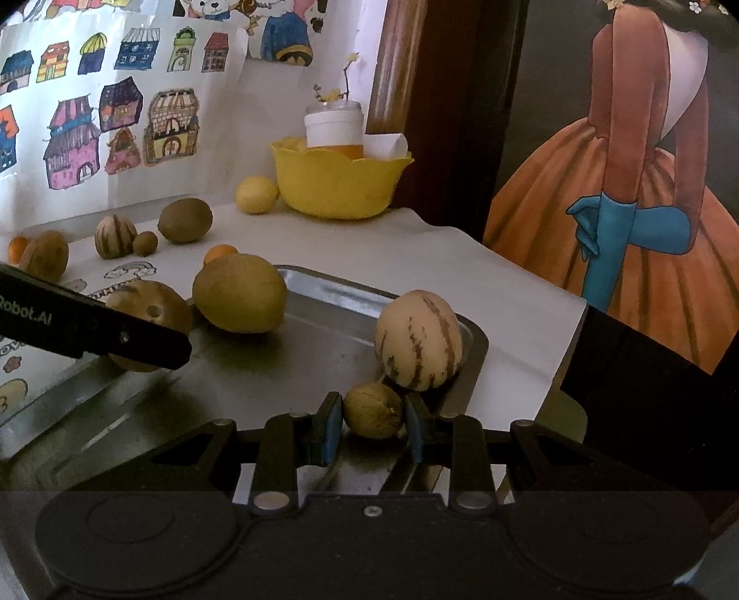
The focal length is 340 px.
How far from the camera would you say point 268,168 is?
0.509 m

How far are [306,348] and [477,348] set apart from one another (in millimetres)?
112

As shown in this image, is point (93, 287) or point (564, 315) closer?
point (93, 287)

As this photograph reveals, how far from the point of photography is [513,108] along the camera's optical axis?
55.6cm

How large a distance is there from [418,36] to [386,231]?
1.138 ft

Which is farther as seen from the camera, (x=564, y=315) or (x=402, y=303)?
(x=564, y=315)

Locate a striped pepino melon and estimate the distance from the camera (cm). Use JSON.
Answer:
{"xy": [418, 339], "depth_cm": 17.7}

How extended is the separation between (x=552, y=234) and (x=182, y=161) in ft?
2.164

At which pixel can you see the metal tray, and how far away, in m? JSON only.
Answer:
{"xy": [287, 369], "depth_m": 0.206}

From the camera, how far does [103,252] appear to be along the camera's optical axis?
0.286 metres

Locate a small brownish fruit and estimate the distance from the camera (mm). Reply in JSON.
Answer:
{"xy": [373, 416], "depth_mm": 137}

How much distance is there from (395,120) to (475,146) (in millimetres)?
234

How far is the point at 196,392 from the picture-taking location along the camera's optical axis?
0.178m

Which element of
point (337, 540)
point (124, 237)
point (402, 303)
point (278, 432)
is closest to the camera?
point (337, 540)

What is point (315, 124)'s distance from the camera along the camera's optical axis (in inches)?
16.36

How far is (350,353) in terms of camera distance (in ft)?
0.747

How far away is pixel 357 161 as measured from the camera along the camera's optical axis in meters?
0.394

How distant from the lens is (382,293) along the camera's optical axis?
0.273 m

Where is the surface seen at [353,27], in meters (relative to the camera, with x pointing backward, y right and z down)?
(-0.465, -0.035, -0.533)

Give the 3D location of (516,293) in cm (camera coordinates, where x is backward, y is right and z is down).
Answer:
(-36.1, 15.9, -2.7)
